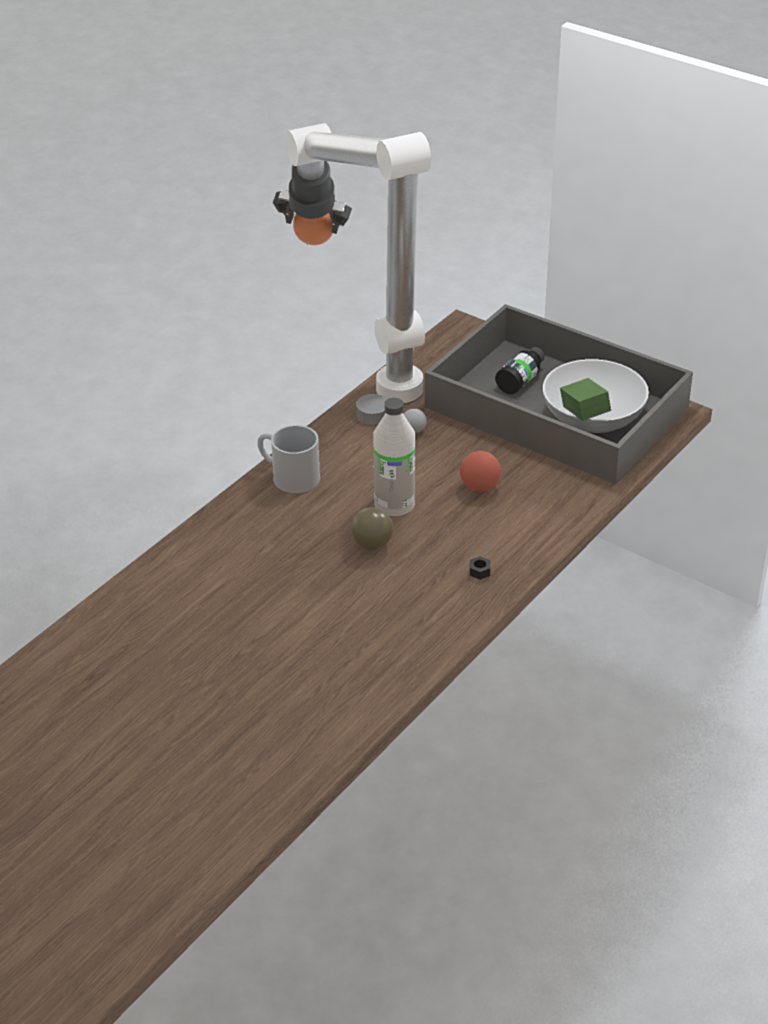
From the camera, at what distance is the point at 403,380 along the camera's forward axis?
3046 millimetres

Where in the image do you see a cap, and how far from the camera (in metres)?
[370,409], 3.008 metres

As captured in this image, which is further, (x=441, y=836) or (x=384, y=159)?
(x=441, y=836)

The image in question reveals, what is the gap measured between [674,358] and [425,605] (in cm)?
107.5

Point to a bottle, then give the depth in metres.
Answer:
(519,370), 3.051 metres

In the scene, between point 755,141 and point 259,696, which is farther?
point 755,141

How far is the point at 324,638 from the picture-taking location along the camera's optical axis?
2.605m

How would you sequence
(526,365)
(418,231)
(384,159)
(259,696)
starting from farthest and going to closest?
(418,231), (526,365), (384,159), (259,696)

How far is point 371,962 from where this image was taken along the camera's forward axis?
119.06 inches

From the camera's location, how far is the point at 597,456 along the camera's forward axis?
2.871 meters

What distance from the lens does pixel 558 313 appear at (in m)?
3.612

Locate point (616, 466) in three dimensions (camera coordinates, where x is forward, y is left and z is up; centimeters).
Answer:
(285.8, -38.1, 7.5)

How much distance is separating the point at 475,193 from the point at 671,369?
2.192 m

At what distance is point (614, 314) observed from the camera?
3.521 metres

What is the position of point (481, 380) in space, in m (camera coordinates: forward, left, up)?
(3.107, -0.174, 0.234)

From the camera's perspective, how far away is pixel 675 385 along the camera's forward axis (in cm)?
296.6

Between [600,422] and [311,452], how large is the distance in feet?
1.607

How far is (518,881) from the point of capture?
3.156 metres

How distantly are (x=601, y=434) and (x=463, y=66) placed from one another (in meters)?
3.053
